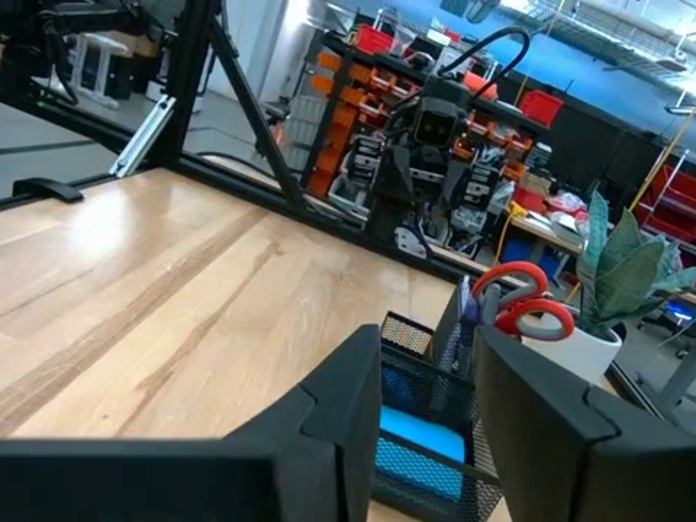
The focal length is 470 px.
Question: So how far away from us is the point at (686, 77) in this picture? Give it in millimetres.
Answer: 4264

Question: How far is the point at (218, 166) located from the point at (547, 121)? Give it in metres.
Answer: 1.851

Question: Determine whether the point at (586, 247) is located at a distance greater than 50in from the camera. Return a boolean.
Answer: False

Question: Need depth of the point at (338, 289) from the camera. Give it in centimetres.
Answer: 56.8

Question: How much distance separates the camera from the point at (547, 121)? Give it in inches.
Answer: 84.2

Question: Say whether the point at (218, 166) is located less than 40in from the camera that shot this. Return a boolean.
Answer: True

